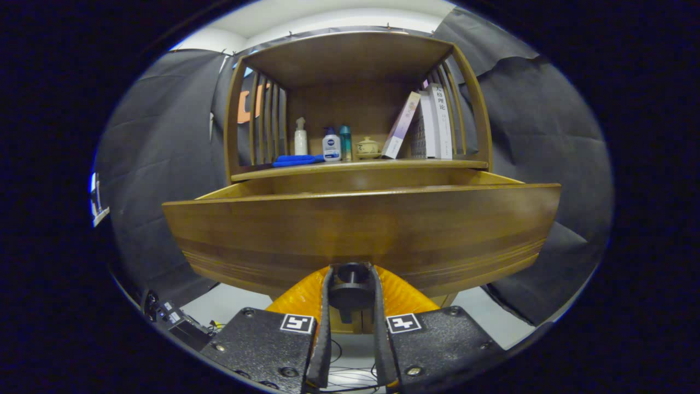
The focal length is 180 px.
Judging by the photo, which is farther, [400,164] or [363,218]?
[400,164]

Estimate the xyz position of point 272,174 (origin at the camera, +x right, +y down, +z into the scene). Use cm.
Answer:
(-15.4, -5.3, 30.2)

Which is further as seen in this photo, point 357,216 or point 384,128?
point 384,128

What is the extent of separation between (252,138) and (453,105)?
553 millimetres

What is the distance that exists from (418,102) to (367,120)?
23.0cm

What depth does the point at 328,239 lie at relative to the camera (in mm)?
159

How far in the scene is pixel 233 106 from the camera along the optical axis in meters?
0.264

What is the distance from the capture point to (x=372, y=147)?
0.542m

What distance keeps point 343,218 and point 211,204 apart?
157 millimetres

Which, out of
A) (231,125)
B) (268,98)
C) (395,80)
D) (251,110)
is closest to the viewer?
(231,125)

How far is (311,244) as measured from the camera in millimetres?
160

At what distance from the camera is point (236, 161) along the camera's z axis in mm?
319

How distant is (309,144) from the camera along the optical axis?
0.618m

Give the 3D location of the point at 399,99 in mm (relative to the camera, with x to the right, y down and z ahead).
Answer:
(170, -439, 551)

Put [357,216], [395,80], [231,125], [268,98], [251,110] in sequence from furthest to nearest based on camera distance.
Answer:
[395,80], [268,98], [251,110], [231,125], [357,216]

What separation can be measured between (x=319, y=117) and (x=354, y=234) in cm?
59.3

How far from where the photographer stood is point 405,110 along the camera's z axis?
0.410m

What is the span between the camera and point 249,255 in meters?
0.165

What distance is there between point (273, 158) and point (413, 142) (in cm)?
47.1

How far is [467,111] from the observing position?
784 mm

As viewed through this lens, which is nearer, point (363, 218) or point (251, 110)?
point (363, 218)

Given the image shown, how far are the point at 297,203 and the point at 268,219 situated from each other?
3.7 cm

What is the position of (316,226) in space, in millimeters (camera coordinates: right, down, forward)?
(-35, 28, 156)
